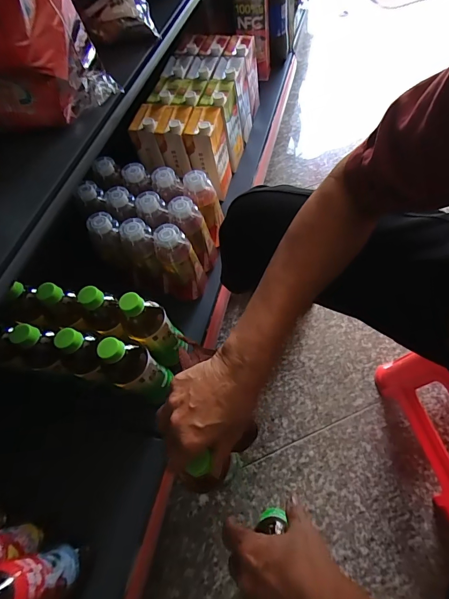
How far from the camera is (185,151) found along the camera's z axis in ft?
2.500

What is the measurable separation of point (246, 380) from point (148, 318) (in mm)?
272

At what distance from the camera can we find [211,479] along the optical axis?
0.404m

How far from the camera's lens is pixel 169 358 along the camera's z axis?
692mm

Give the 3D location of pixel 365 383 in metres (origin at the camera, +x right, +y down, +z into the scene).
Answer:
(0.316, 0.181, 0.767)

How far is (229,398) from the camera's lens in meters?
0.339

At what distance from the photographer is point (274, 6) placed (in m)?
0.936

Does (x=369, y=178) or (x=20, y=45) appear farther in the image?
(x=20, y=45)

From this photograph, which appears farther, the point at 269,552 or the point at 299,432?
the point at 299,432

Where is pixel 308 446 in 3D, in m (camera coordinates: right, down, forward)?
(0.179, 0.297, 0.736)

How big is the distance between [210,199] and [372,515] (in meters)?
0.680

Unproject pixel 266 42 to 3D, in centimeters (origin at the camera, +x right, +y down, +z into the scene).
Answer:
(13.3, -80.8, 99.7)

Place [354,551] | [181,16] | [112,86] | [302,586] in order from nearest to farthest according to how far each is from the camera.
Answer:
[302,586] → [112,86] → [181,16] → [354,551]

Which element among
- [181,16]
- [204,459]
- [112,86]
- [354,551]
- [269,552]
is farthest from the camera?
[354,551]

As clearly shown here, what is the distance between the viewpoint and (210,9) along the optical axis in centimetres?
89.4

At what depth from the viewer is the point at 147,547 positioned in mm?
585

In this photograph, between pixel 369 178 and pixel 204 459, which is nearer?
pixel 369 178

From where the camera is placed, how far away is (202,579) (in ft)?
2.270

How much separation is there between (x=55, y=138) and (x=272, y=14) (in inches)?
36.97

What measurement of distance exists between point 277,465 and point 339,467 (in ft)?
0.405

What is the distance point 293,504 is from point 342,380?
1.442ft

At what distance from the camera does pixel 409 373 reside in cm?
63.2

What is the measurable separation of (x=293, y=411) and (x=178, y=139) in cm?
64.0
